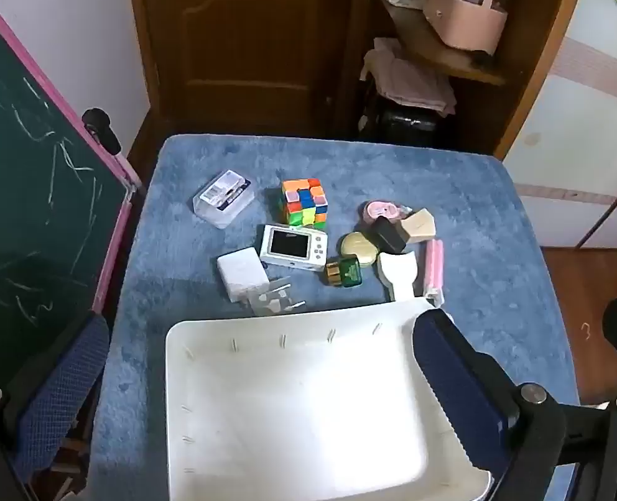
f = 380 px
What depth would a depth sensor at the camera report for the green bottle near (343, 271)? Roughly is fine. Don't use digits.

fifty centimetres

Estimate the distance from the camera to the blue table near (505, 225). Roughly is fine. Don't use digits.

sixty-one centimetres

I need the actual distance from the white charger near (243, 274) to the white scraper near (400, 274), not the on-screen one. Roughly is fine. Don't use digits.

twenty-one centimetres

How distant is the pink clip near (434, 271) from the green bottle near (343, 271)? Roughly is fine. Don't use digits.

fourteen centimetres

Report the depth value at the white charger near (243, 274). Roughly is fine. Don't use digits.

forty-eight centimetres

The pink clip near (434, 271) closer than 90 centimetres to the lens?

yes

what is distance between pixel (464, 155) and the blue table near (505, 225)
Roughly is fine. Don't use digits.

seventeen centimetres

